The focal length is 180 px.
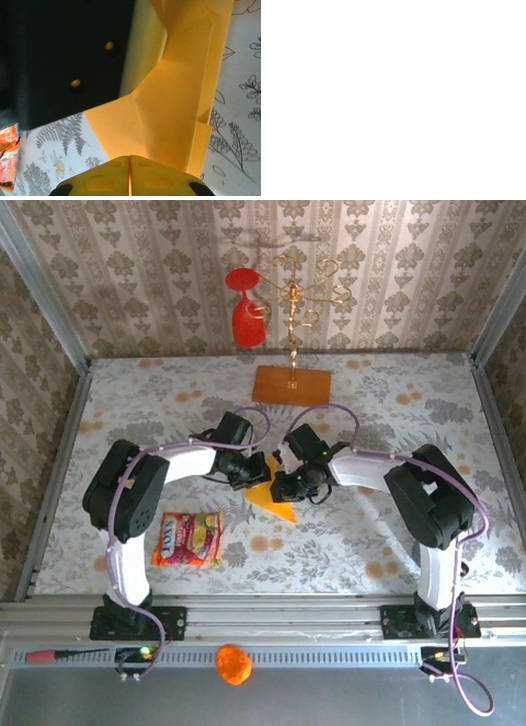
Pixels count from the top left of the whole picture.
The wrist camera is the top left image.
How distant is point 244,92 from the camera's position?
0.076 m

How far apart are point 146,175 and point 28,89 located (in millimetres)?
53

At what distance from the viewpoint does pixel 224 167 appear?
0.085 meters

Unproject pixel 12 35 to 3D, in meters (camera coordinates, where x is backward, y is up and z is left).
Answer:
(-0.041, 0.015, 0.028)

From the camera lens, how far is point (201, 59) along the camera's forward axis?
8.1 centimetres

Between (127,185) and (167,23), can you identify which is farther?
(167,23)

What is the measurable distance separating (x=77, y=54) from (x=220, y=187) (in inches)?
3.60

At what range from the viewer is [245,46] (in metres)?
0.073

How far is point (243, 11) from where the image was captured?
7.1cm

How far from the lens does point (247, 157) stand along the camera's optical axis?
0.079m

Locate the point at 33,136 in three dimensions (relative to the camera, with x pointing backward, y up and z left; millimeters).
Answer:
(-180, -40, 101)

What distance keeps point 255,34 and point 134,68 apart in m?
0.051

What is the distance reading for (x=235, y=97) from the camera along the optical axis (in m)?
0.078

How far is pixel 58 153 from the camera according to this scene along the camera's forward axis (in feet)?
0.528

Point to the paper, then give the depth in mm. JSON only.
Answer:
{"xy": [180, 102], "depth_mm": 90}

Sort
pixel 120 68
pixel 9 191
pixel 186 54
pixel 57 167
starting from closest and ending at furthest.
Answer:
pixel 120 68
pixel 186 54
pixel 57 167
pixel 9 191

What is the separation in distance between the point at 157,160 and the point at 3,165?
176 millimetres

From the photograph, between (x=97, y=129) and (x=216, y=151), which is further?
(x=97, y=129)
